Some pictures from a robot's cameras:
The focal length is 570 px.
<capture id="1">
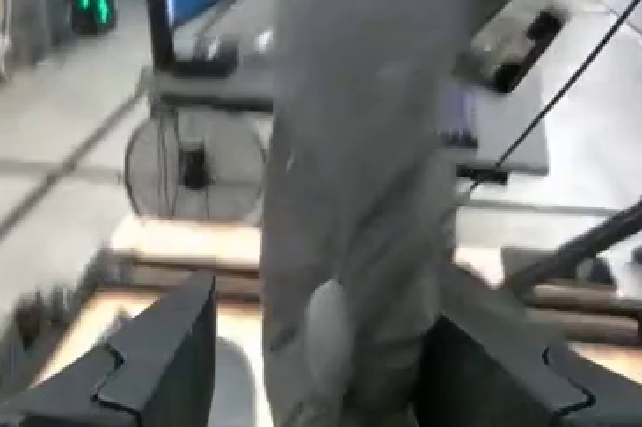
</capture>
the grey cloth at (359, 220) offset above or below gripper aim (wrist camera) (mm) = up: 24
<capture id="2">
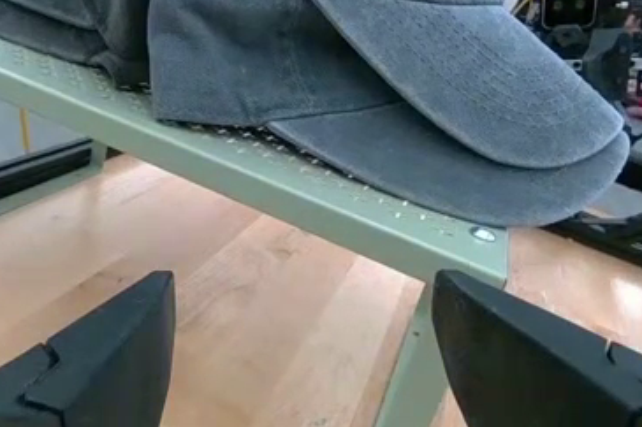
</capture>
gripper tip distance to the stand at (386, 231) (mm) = 89
